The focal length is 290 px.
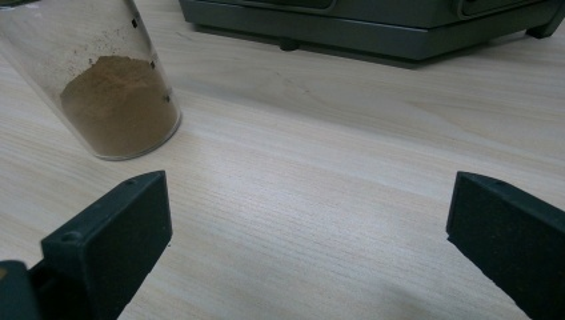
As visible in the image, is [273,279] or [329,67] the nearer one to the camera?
[273,279]

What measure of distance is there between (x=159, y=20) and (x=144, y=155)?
29.2 cm

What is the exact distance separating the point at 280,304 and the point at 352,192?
80 millimetres

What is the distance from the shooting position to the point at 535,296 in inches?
2.67

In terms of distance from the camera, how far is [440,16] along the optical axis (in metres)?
0.24

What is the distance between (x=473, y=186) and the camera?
80 mm

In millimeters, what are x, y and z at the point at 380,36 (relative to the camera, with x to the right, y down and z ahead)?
(92, -116, 271)

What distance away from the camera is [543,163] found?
0.19 m

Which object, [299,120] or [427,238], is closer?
[427,238]

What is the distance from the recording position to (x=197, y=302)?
14.4 cm

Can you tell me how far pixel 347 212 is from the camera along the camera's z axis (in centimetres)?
17.4

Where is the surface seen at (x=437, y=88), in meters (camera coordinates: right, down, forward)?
(0.137, -0.063, 0.254)

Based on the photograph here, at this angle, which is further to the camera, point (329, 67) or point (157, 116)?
point (329, 67)

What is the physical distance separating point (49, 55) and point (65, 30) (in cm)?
1.8

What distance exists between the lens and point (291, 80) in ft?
0.92

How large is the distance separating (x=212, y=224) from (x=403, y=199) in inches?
4.62

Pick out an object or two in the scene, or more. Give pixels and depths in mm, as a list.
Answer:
- brown powder (120, 111): 192 mm

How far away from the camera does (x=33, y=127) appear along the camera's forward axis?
0.26 meters
